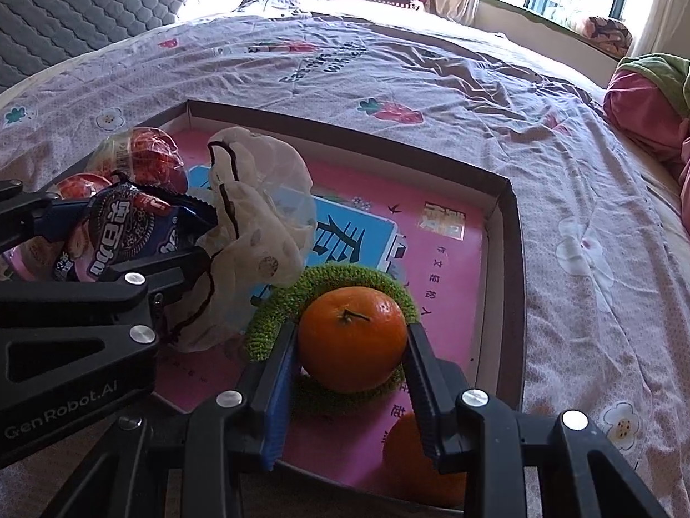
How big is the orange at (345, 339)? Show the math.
Physical span ≈ 3.4 cm
Endpoints: (297, 339), (406, 339)
Span in the image = 406 - 297 = 109 px
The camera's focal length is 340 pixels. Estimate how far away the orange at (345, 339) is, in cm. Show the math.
Depth = focal length × physical span / span in the image = 340 × 3.4 / 109 = 10.6 cm
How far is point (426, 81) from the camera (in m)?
0.475
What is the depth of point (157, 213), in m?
0.121
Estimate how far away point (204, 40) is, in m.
0.508
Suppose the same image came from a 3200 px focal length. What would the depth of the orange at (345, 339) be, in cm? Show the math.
Depth = focal length × physical span / span in the image = 3200 × 3.4 / 109 = 99.8 cm
